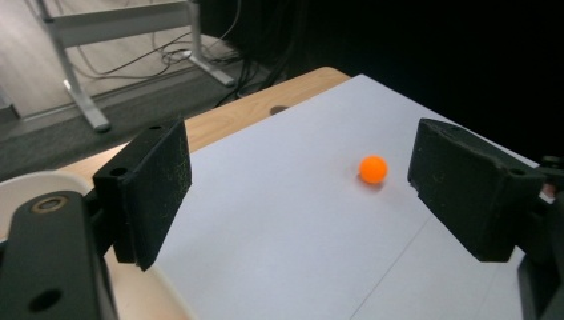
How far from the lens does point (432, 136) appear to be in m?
0.09

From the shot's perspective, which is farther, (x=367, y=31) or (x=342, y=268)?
(x=367, y=31)

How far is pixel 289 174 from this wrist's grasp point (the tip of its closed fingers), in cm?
31.7

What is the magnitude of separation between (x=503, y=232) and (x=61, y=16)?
5.957ft

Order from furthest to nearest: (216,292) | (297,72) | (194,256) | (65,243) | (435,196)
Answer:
1. (297,72)
2. (194,256)
3. (216,292)
4. (435,196)
5. (65,243)

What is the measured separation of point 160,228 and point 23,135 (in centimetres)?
174.0

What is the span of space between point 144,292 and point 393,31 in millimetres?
1376

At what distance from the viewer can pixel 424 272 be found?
1.103 feet

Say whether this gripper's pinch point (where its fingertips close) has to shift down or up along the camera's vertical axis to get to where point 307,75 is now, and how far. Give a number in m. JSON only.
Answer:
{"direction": "up", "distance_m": 0.202}

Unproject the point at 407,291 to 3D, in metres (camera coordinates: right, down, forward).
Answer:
(0.139, 0.144, 0.317)

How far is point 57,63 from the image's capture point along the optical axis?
1856 millimetres

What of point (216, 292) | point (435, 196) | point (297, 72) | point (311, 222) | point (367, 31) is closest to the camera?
point (435, 196)

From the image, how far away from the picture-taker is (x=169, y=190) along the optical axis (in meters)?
0.09

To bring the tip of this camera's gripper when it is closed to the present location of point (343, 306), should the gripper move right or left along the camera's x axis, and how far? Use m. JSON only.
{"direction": "right", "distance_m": 0.059}

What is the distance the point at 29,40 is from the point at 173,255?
2.56 meters

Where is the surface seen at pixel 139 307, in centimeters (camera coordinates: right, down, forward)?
(-13.2, 13.6, 26.6)

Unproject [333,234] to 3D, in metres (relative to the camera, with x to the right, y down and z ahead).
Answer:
(0.064, 0.091, 0.358)

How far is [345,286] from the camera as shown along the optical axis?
1.023 feet

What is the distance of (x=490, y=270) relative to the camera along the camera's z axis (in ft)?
1.15

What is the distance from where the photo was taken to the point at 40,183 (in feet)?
0.63

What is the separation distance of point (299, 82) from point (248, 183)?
0.36m

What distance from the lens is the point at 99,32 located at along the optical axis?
1.50 m

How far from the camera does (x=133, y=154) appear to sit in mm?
78

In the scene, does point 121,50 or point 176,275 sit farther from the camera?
point 121,50

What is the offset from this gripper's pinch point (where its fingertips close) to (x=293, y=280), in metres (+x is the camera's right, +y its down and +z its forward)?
(0.008, 0.133, 0.201)

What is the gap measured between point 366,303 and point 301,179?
18.0cm

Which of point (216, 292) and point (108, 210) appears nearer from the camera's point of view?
point (108, 210)
